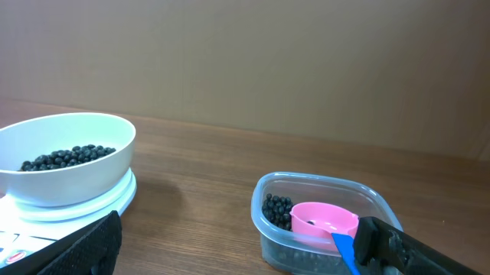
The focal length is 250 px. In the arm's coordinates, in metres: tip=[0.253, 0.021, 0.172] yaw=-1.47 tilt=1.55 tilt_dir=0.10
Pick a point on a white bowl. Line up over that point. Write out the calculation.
White bowl: pixel (63, 186)
Going straight down, the gripper lands: below the picture
Error right in the picture ≈ -0.183 m
Error up in the picture ≈ 0.143 m
Picture right, in the arm's axes = (cos(yaw), sin(yaw)) = (cos(-1.47), sin(-1.47)) = (0.101, -0.995)
Picture up, in the arm's axes = (-sin(yaw), cos(yaw)) = (0.995, 0.101)
Move = error right * picture right + error up * picture up = -0.183 * (0.101, -0.995) + 0.143 * (0.995, 0.101) = (0.124, 0.197) m
New position = tip + move = (0.253, 0.021) + (0.124, 0.197) = (0.377, 0.218) m
Distance to move = sqrt(0.124^2 + 0.197^2) = 0.233 m
Lined up before the move (within 0.02 m)? 0.233 >= 0.02, so no
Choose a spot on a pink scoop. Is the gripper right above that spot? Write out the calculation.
Pink scoop: pixel (331, 218)
Going straight down, the gripper lands: below the picture
Error right in the picture ≈ 0.124 m
Error up in the picture ≈ 0.165 m
Picture right, in the arm's axes = (cos(yaw), sin(yaw)) = (cos(-1.47), sin(-1.47)) = (0.101, -0.995)
Picture up, in the arm's axes = (-sin(yaw), cos(yaw)) = (0.995, 0.101)
Move = error right * picture right + error up * picture up = 0.124 * (0.101, -0.995) + 0.165 * (0.995, 0.101) = (0.177, -0.107) m
New position = tip + move = (0.253, 0.021) + (0.177, -0.107) = (0.430, -0.086) m
Distance to move = sqrt(0.177^2 + (-0.107)^2) = 0.207 m
Lined up (within 0.02 m)? 0.207 >= 0.02, so no
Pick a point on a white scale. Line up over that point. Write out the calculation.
White scale: pixel (48, 222)
Going straight down, the gripper lands: below the picture
Error right in the picture ≈ -0.211 m
Error up in the picture ≈ 0.142 m
Picture right, in the arm's axes = (cos(yaw), sin(yaw)) = (cos(-1.47), sin(-1.47)) = (0.101, -0.995)
Picture up, in the arm's axes = (-sin(yaw), cos(yaw)) = (0.995, 0.101)
Move = error right * picture right + error up * picture up = -0.211 * (0.101, -0.995) + 0.142 * (0.995, 0.101) = (0.120, 0.224) m
New position = tip + move = (0.253, 0.021) + (0.120, 0.224) = (0.373, 0.245) m
Distance to move = sqrt(0.120^2 + 0.224^2) = 0.254 m
Lined up before the move (within 0.02 m)? 0.254 >= 0.02, so no
